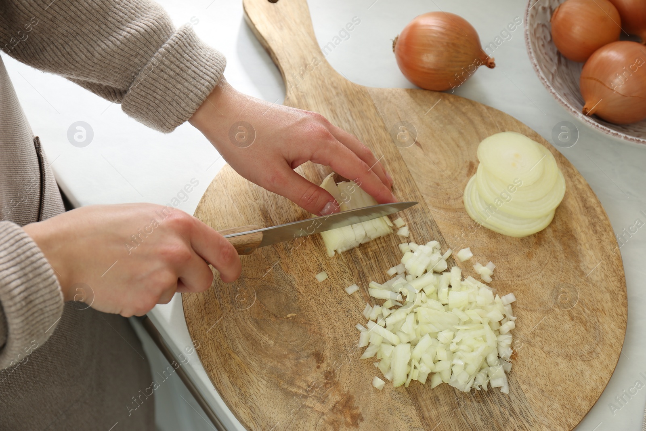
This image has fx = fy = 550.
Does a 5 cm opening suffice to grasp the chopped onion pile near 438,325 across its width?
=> Nope.
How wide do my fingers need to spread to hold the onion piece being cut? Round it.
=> Something like 6 cm.
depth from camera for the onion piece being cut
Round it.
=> 43 cm.
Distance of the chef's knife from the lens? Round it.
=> Roughly 41 cm.
